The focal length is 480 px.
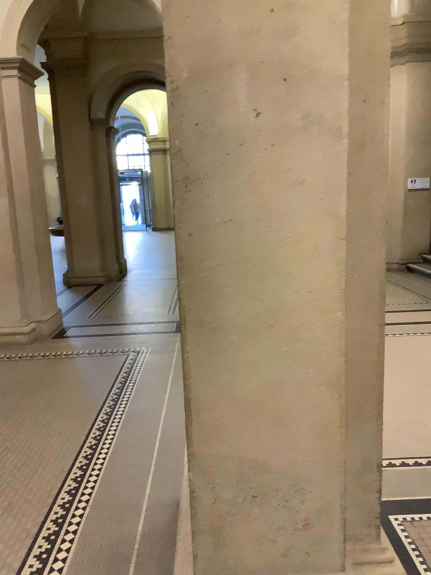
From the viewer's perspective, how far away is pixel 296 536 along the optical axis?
5.49 ft

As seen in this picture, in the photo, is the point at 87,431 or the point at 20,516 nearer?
the point at 20,516

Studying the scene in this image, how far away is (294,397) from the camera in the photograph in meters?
1.59

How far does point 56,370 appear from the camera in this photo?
15.3 feet

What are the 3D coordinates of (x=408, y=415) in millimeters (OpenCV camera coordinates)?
(1378, 954, 3400)

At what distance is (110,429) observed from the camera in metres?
3.40

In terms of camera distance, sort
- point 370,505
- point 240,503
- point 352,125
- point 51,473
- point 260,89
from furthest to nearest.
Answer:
1. point 51,473
2. point 370,505
3. point 240,503
4. point 352,125
5. point 260,89

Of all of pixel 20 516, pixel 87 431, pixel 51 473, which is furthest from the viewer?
pixel 87 431

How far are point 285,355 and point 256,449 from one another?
1.13ft

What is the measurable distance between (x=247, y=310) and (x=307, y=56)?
0.78 m

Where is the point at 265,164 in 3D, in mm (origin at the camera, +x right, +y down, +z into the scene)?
(153, -356, 1454)

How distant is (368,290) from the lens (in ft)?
5.63

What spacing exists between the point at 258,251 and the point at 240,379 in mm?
427

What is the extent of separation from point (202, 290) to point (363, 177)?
0.67 metres

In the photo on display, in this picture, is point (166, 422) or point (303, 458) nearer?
point (303, 458)

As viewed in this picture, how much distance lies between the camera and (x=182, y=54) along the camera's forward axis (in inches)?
55.1

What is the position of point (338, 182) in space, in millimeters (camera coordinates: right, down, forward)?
(380, -303, 1462)

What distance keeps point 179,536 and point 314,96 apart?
1.55m

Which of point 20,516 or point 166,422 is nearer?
point 20,516

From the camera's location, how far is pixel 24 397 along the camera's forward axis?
13.2 feet

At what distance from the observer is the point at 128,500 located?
2.59 m

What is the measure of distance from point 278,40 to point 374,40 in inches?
14.3

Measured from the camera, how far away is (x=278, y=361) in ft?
5.13
